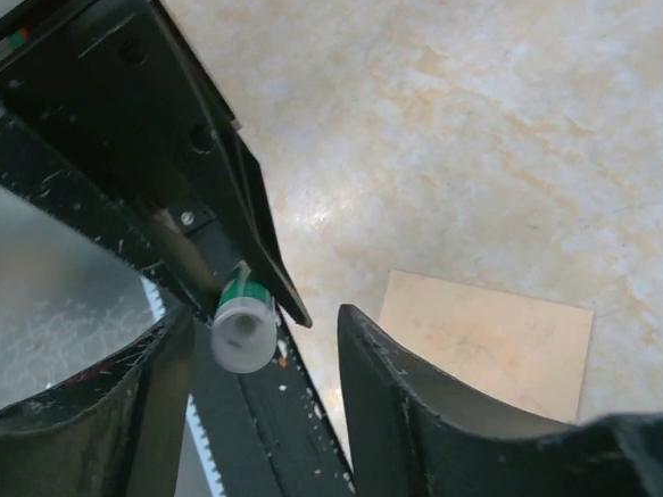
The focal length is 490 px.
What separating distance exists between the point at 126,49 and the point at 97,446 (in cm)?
10.3

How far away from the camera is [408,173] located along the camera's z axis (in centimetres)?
47.3

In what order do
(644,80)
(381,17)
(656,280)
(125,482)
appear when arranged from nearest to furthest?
(125,482) → (656,280) → (644,80) → (381,17)

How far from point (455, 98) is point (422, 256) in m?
0.156

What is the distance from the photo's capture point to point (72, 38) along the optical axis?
0.118 meters

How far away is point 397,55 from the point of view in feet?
1.664

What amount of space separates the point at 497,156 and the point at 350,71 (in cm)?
17.7

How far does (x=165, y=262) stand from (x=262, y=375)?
12.79 inches

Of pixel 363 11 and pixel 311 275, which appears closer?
pixel 311 275

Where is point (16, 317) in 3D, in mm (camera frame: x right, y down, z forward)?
(-392, 87, 572)

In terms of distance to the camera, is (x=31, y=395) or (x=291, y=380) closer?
(x=291, y=380)

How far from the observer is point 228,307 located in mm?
140

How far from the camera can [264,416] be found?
1.485 ft

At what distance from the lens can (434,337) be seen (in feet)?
1.409

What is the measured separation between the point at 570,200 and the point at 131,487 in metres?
0.424

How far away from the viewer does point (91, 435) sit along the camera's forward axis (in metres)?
0.061

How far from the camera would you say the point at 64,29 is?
11.9 cm

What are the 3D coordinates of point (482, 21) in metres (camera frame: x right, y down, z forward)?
(0.145, -0.220, 0.489)

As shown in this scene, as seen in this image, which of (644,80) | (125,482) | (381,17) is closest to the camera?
(125,482)

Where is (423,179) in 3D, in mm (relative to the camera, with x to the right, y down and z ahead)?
(84, -64, 467)

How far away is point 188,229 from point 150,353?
44.2 cm

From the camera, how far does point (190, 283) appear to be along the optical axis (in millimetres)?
168

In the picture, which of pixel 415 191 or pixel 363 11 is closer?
pixel 415 191
